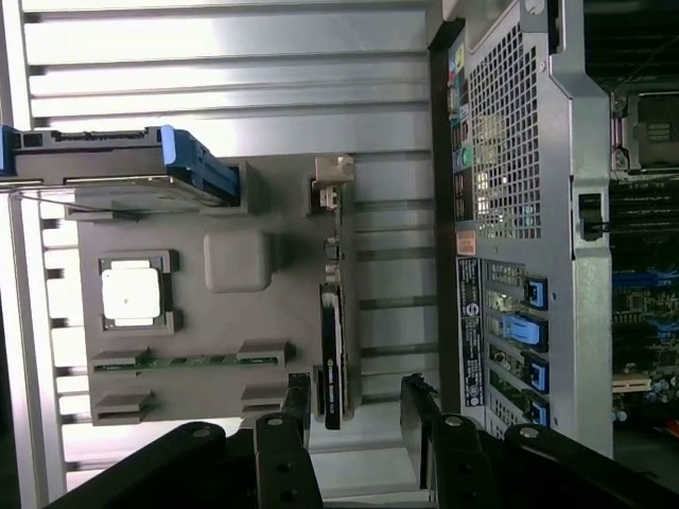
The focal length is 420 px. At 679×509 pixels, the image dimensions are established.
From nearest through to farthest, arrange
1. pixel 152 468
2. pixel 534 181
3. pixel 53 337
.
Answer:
pixel 152 468 < pixel 534 181 < pixel 53 337

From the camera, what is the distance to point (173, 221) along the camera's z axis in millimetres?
328

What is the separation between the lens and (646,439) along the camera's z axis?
316mm

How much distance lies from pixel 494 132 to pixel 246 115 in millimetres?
192

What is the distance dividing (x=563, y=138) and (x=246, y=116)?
240 mm

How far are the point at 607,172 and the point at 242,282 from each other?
6.53 inches

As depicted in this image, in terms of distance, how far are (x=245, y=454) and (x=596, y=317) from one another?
0.512 ft

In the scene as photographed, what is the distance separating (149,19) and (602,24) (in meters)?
0.35

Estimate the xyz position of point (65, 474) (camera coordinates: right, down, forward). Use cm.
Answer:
(-22.7, 17.9, 34.3)

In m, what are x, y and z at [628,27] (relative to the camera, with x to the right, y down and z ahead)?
(0.224, -0.179, 0.319)

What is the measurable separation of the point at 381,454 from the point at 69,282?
294 millimetres

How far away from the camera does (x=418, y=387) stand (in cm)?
14.0

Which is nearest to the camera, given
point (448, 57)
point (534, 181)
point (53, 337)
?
point (534, 181)

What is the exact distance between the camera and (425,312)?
0.35 meters

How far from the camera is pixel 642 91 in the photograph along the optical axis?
32.2 centimetres

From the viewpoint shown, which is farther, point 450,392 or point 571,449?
point 450,392

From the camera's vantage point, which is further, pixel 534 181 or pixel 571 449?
pixel 534 181

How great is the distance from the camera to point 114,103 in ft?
1.09

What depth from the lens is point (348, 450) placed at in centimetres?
35.1

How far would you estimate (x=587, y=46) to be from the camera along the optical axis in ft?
1.06

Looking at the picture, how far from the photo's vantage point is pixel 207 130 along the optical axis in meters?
0.33

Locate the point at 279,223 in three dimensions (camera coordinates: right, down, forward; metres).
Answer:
(-0.047, -0.029, 0.334)

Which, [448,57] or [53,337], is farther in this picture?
[53,337]
